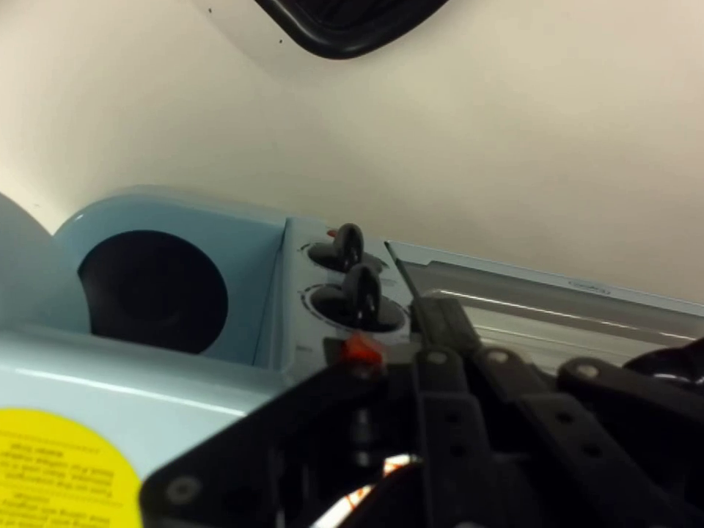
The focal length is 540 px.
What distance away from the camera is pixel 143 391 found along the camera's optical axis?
136 millimetres

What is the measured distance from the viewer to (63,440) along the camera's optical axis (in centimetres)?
13.9

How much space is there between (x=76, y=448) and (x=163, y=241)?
15.6cm

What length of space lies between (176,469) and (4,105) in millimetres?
289

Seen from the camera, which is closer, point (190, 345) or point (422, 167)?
point (190, 345)

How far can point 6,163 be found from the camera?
11.98 inches

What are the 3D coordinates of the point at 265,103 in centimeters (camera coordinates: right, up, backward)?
(-5.0, 9.2, -30.7)

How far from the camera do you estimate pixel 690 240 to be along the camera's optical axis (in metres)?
0.362

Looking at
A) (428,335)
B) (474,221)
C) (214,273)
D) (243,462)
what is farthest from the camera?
(474,221)

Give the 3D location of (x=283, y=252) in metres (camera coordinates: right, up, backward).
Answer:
(-0.032, 0.005, -0.251)

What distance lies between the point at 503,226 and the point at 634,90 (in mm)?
108

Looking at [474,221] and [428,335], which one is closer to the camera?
[428,335]

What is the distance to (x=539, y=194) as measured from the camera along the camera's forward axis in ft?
1.122

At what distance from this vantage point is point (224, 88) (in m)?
0.302

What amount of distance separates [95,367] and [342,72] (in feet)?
0.738

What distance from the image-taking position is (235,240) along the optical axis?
284 millimetres

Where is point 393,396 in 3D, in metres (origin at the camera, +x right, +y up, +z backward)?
(0.009, -0.030, -0.123)

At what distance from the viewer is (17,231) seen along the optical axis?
0.173 metres

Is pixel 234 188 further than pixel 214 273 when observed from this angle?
Yes

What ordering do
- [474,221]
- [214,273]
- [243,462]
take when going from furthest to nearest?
1. [474,221]
2. [214,273]
3. [243,462]

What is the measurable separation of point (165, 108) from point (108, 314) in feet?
0.394

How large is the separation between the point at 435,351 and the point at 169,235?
0.193 meters

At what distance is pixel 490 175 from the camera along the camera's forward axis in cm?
33.4
